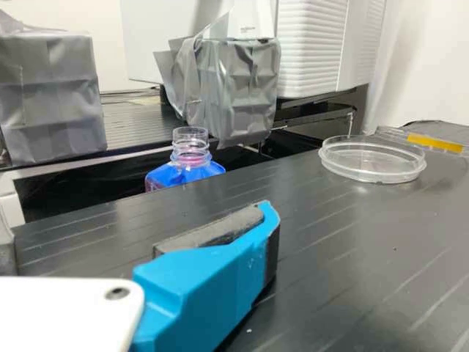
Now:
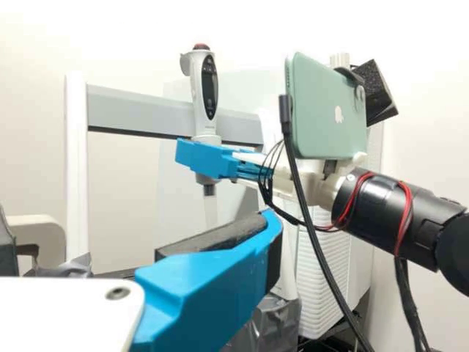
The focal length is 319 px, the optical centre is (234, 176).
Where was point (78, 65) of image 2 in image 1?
out of view
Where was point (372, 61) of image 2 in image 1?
out of view
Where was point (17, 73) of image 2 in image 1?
out of view
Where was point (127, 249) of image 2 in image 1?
[107, 70]
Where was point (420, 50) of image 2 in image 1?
out of view
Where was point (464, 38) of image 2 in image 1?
out of view
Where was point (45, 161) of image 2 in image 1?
out of view
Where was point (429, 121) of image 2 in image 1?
out of view
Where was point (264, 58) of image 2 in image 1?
out of view
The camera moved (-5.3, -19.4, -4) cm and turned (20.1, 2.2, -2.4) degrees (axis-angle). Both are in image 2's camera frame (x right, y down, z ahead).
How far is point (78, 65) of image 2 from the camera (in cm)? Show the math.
In image 1: out of view, so can't triangulate
Depth ≈ 79.1 cm
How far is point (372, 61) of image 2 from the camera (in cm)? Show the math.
In image 1: out of view, so can't triangulate
Depth ≈ 45.5 cm
